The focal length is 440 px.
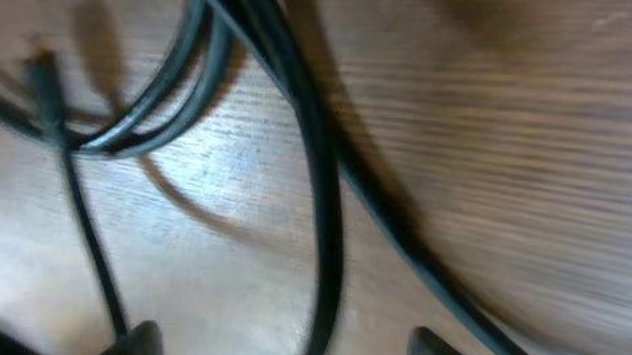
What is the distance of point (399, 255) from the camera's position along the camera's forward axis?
12.7 centimetres

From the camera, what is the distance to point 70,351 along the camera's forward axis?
32.0 centimetres

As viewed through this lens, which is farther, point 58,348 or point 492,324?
point 58,348

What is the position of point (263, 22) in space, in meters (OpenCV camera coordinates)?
(-0.013, -0.037, 0.104)

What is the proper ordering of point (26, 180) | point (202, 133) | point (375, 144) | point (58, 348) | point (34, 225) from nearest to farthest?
point (375, 144)
point (202, 133)
point (26, 180)
point (34, 225)
point (58, 348)

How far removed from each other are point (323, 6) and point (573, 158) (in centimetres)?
6.4

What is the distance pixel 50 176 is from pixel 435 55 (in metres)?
0.194

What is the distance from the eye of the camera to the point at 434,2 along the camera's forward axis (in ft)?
0.303

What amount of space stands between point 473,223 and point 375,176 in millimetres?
27

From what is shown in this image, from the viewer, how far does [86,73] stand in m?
0.157

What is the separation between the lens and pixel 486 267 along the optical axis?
11.5cm

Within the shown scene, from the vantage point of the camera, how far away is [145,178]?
16.9 cm

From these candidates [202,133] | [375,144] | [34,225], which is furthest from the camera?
[34,225]

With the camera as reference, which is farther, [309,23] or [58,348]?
[58,348]

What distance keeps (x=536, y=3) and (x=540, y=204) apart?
43mm

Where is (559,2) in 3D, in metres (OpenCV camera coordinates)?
(0.044, -0.032, 0.083)

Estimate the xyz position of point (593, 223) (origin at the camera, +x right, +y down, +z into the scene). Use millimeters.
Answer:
(60, 10, 97)

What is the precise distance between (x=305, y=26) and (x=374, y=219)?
0.175 ft

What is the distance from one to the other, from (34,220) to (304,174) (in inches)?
7.76

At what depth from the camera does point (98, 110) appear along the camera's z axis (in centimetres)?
16.4

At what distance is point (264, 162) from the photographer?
135mm

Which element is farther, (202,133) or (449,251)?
(202,133)

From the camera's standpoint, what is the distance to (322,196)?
12.0 centimetres
